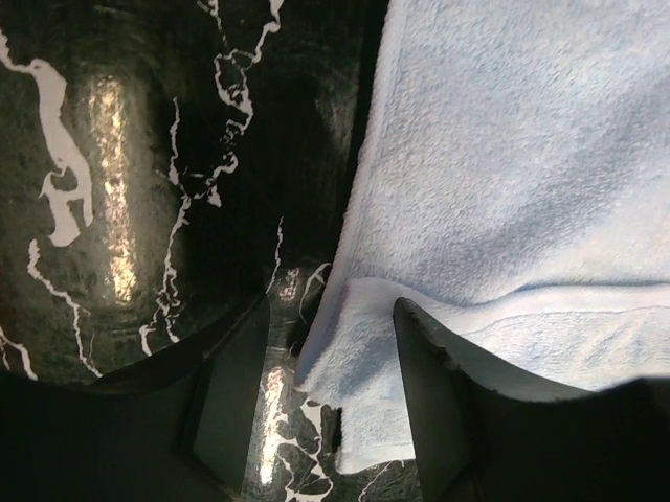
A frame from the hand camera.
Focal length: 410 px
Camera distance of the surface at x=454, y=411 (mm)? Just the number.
78

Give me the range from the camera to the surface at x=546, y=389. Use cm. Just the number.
6.8

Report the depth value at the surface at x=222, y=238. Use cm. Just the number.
13.8

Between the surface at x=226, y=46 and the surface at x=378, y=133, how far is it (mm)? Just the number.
51

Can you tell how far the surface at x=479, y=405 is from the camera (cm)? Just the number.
6.5

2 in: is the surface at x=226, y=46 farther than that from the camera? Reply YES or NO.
YES

